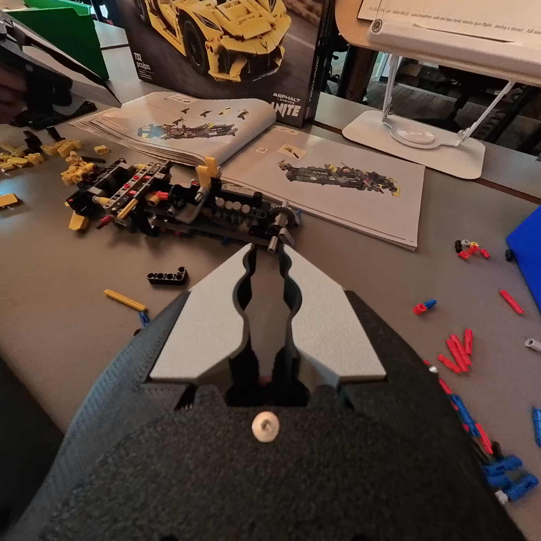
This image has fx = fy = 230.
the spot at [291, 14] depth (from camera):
31.1 cm.
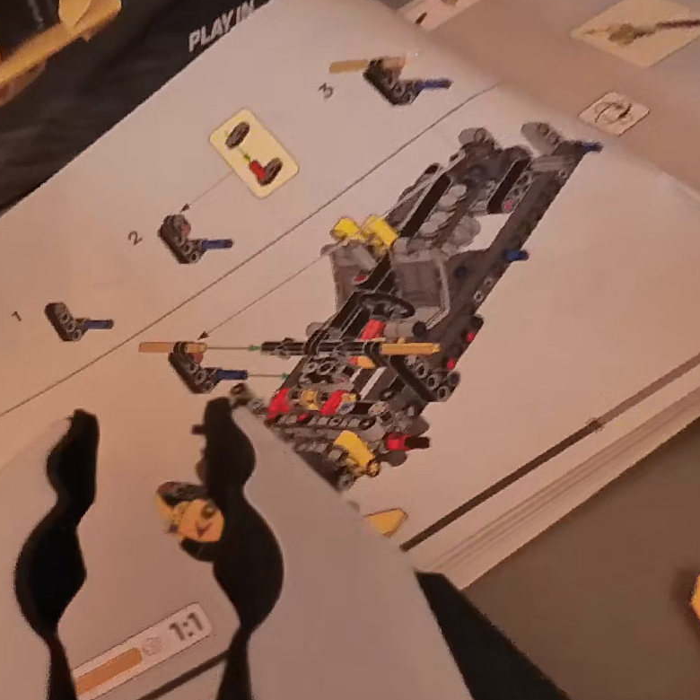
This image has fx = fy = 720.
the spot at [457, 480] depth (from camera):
19.8 cm.
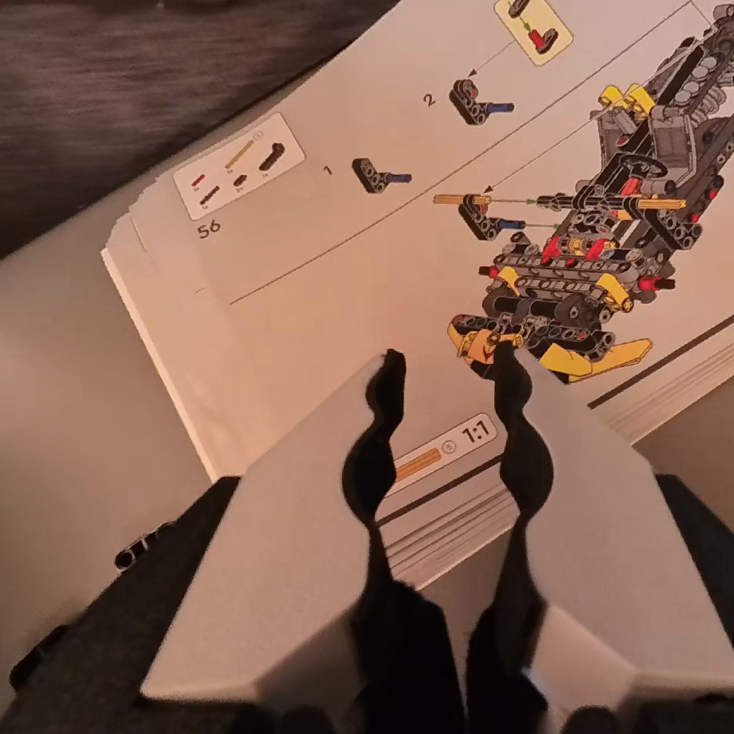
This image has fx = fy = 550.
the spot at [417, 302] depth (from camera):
20.3 cm.
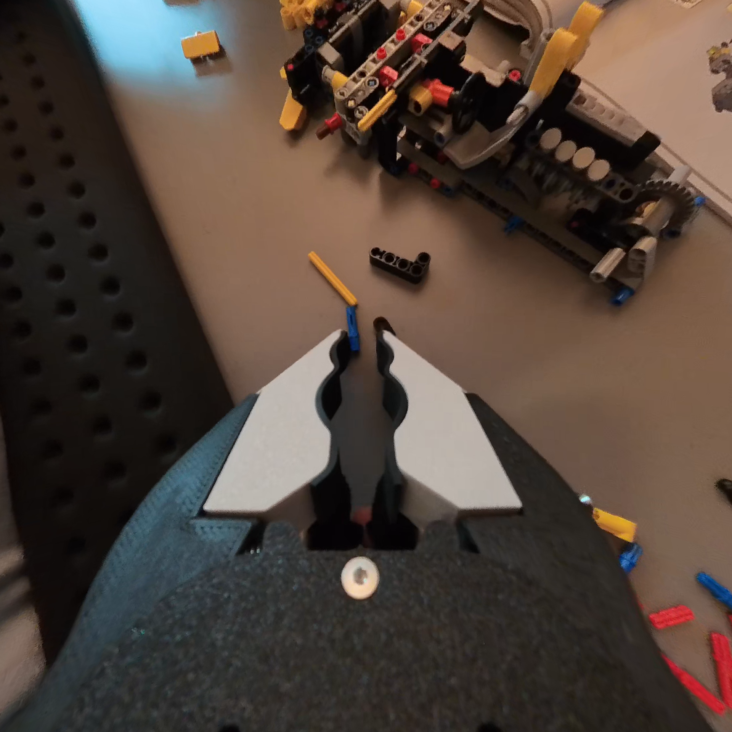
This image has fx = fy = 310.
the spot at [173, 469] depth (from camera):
7.2 cm.
